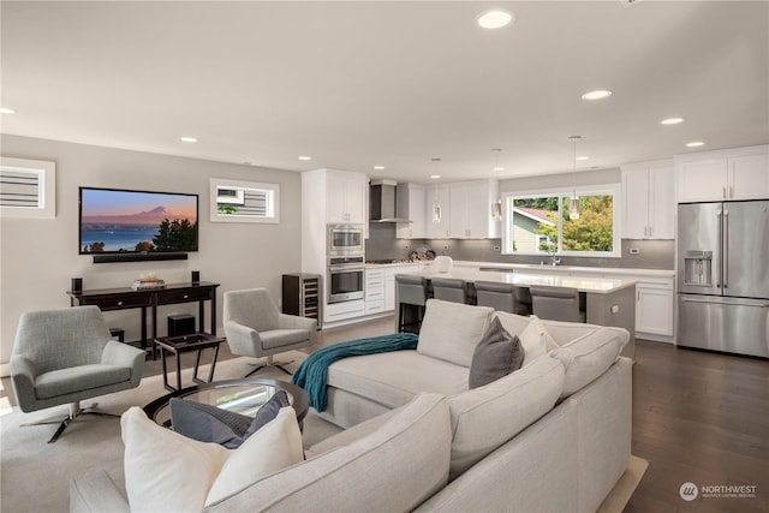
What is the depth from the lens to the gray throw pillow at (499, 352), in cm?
226.6
